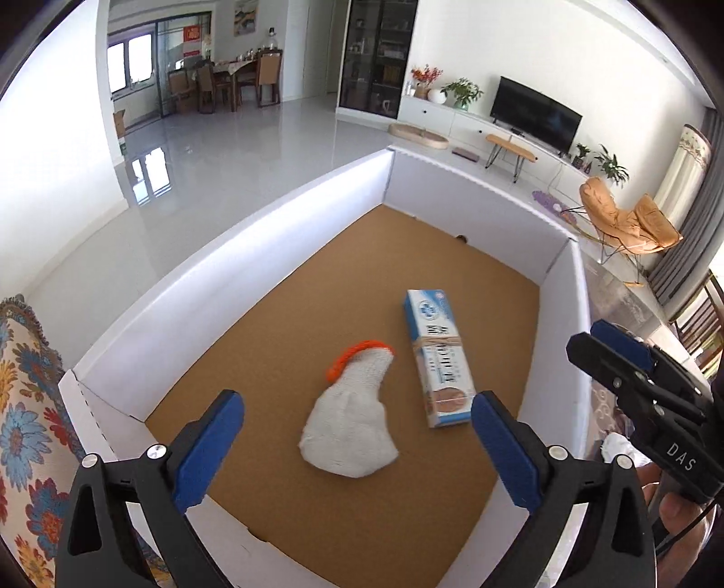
depth of the spot at x=326, y=527
About 17.1 cm.

What's the range from the camera to the spot at x=451, y=427?
About 23.4 cm from the camera.

Which one is more distant from the lens: the spot at x=279, y=323 or the spot at x=356, y=144?
I think the spot at x=356, y=144.

depth of the spot at x=188, y=235 relative to the spot at x=180, y=372, how much more
by 106.2 cm

I want to know how far the spot at x=196, y=368 is from the camera.
Estimated at 23.4 cm.

